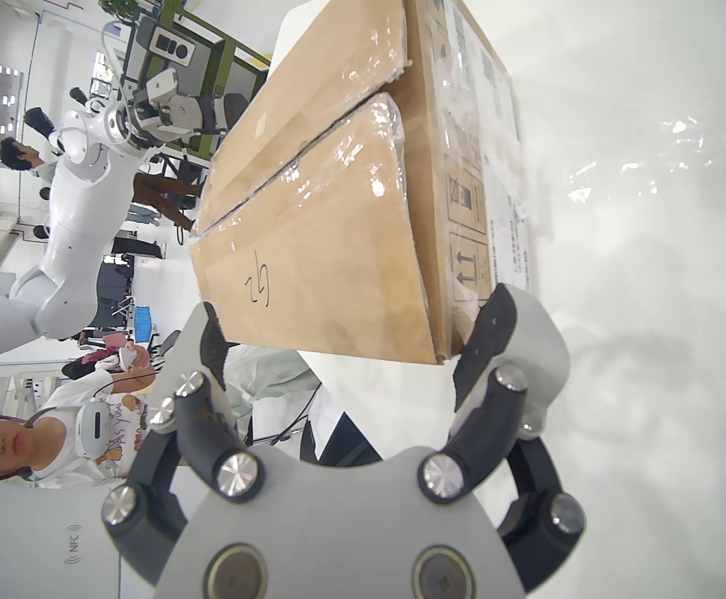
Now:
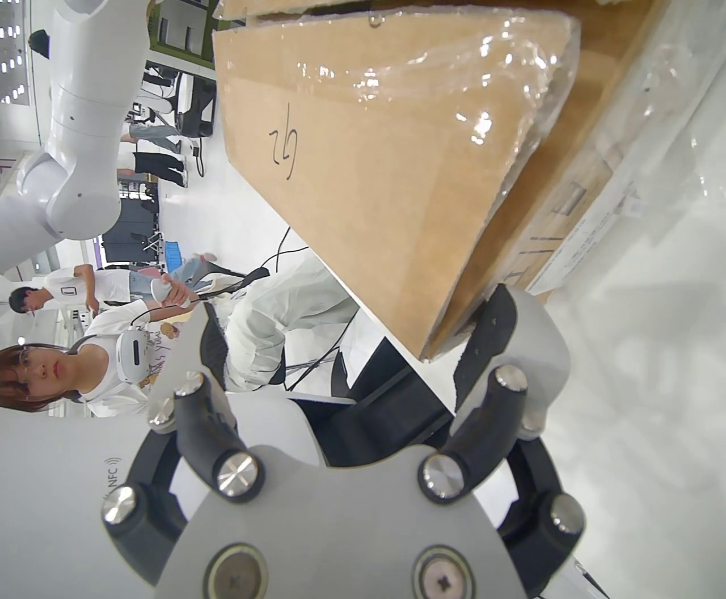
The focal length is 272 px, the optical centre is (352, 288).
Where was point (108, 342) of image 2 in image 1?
[67, 415]
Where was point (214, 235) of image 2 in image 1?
[188, 300]
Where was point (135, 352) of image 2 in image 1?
[96, 425]
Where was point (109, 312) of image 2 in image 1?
[73, 383]
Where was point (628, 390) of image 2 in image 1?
hidden
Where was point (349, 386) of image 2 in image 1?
[318, 456]
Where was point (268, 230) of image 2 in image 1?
hidden
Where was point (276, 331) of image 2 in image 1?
[243, 401]
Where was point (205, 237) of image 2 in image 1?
[178, 304]
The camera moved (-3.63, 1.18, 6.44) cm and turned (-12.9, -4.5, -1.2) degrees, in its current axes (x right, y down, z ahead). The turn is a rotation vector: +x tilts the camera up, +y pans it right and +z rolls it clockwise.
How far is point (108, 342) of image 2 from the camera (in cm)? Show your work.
In image 1: (67, 415)
Lens distortion: too large to triangulate
Depth ~ 80.0 cm
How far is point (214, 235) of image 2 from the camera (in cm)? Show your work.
In image 1: (188, 300)
Lens distortion: small
With the camera's turn undone = (188, 300) rotated by (12.9, 4.5, 1.2) degrees = (214, 236)
Disparity in y = 236 - 235 = 1 px, too small to triangulate
Depth ~ 298.2 cm
